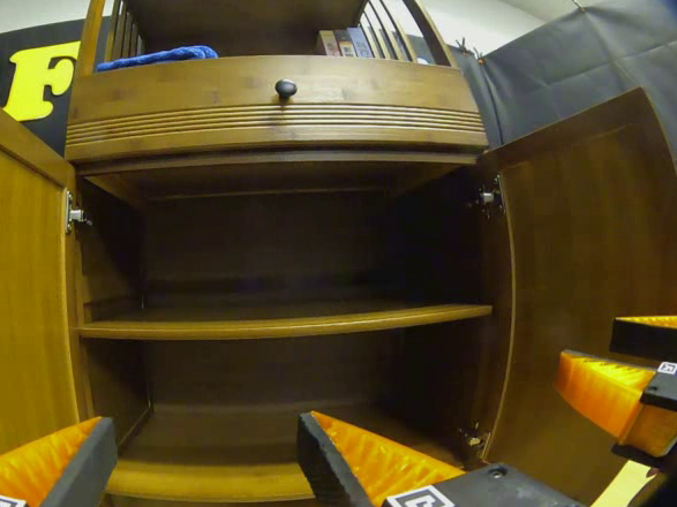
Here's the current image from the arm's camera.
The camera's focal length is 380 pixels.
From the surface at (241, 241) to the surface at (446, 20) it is 142 cm.
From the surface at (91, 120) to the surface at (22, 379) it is 36 cm.
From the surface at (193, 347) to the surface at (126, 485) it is 40 cm.
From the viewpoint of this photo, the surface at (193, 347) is 73 cm away.
